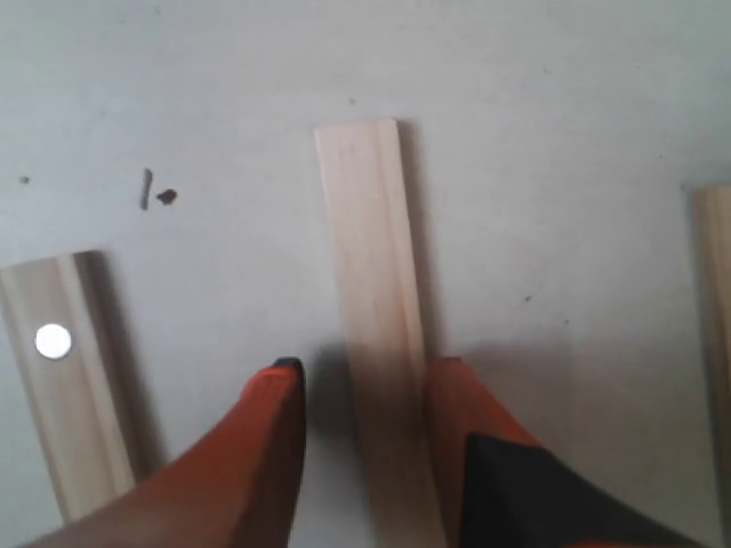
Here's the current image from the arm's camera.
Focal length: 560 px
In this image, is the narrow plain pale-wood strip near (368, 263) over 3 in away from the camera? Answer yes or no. yes
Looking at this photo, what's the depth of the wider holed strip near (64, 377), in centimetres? Its depth is about 12.3 cm.
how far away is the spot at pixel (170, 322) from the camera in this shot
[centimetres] Looks like 12.4 cm.
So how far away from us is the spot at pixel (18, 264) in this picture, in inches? Looks like 4.7 in.
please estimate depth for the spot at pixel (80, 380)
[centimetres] 12.3 cm from the camera.
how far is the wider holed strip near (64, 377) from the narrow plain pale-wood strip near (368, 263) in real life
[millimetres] 70 mm or so.
